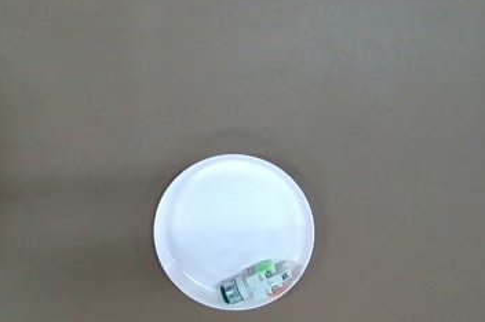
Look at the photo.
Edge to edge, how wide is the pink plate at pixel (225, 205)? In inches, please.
I'd put it at 7.3 in.

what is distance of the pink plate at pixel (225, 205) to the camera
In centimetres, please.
I'd say 62.2 cm.

